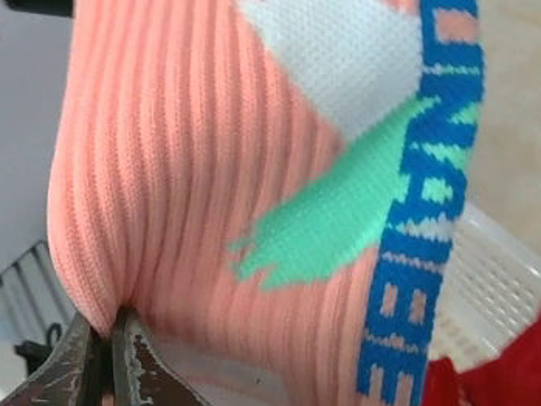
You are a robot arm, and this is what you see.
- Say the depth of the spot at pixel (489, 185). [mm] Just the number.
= 611
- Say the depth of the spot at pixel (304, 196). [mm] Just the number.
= 132
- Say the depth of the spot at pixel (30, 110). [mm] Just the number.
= 715
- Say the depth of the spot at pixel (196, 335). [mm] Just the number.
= 137
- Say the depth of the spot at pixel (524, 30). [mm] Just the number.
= 692
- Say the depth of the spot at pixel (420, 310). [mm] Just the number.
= 133
